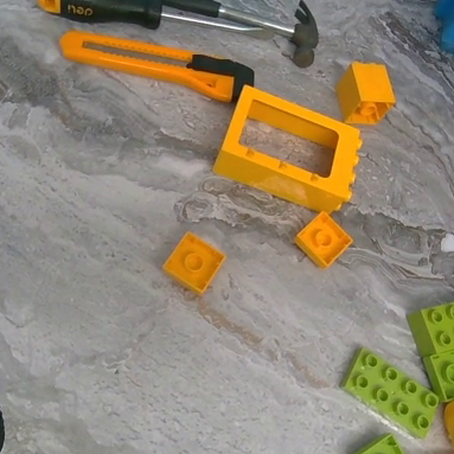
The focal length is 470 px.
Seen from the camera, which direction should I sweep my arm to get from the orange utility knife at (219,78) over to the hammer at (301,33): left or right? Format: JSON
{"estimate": "right"}
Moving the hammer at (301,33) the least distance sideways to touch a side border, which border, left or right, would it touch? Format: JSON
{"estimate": "right"}
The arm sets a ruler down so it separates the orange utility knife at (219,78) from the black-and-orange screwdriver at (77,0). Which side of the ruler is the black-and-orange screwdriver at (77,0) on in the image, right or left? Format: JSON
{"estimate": "left"}
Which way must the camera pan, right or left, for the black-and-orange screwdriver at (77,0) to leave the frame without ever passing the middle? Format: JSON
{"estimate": "right"}
